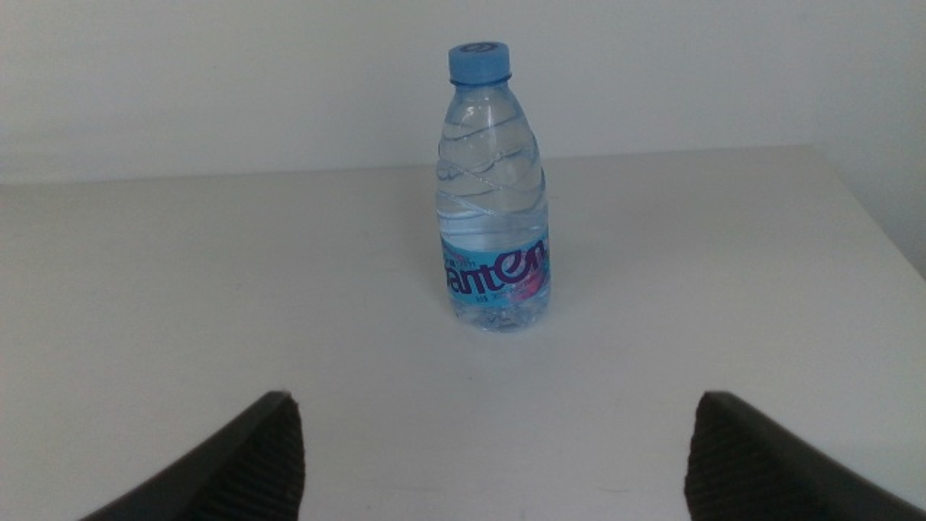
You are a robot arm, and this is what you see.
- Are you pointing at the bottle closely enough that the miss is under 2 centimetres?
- Yes
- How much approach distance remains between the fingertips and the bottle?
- About 24.2 centimetres
